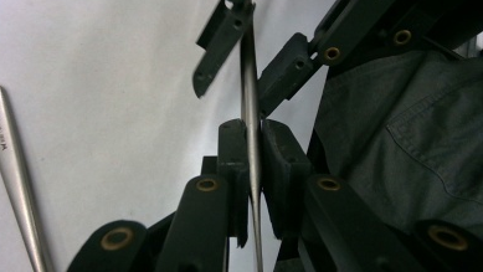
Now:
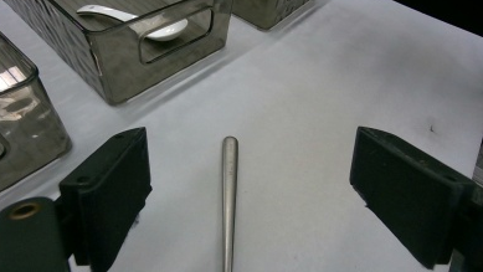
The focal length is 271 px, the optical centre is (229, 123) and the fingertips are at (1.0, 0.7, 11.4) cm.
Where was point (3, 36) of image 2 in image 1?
out of view
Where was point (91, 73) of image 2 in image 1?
out of view
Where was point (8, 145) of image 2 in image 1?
out of view
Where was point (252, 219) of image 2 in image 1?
[62, 191]
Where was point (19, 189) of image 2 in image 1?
out of view
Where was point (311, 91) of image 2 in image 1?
out of view
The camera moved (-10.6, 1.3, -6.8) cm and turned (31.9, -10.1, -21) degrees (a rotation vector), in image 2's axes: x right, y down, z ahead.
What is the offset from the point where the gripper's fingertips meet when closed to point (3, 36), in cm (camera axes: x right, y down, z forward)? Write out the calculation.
In image 1: out of view, so can't triangulate
Depth ≈ 16.8 cm
Right of the camera ≈ -14.2 cm
Down from the camera ≈ -5.4 cm
Offset = (right, down, depth) − fingertips = (-14.2, -5.4, 16.8) − (1.0, 0.7, 11.4) = (-15.2, -6.1, 5.4) cm
Would closing now pinch that exact spot? no
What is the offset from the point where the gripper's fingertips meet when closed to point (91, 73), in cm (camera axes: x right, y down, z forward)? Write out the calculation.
In image 1: out of view, so can't triangulate
Depth ≈ 22.5 cm
Right of the camera ≈ -11.6 cm
Down from the camera ≈ -4.1 cm
Offset = (right, down, depth) − fingertips = (-11.6, -4.1, 22.5) − (1.0, 0.7, 11.4) = (-12.6, -4.8, 11.1) cm
Would closing now pinch that exact spot? no
